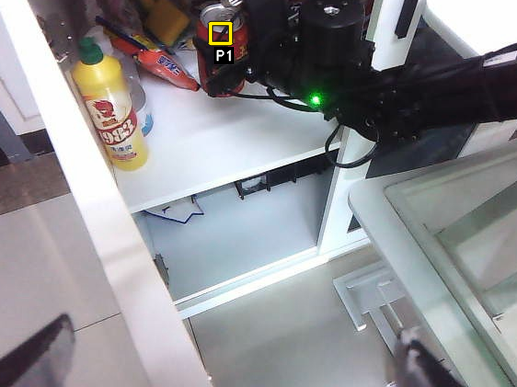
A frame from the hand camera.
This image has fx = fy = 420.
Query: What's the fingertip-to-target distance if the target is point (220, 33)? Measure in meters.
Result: 0.44m
